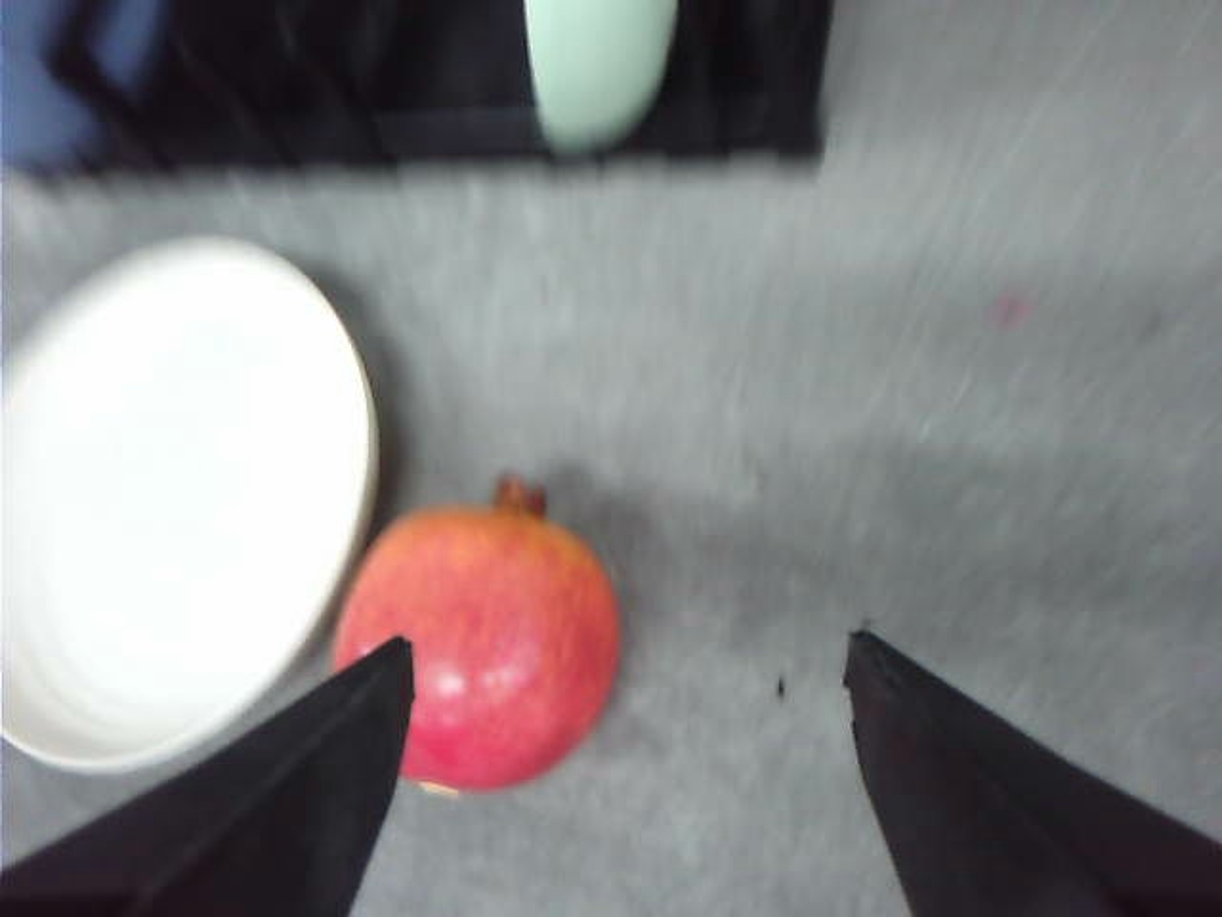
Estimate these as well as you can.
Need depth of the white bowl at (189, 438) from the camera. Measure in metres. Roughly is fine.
0.35 m

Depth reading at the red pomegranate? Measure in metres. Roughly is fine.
0.21 m

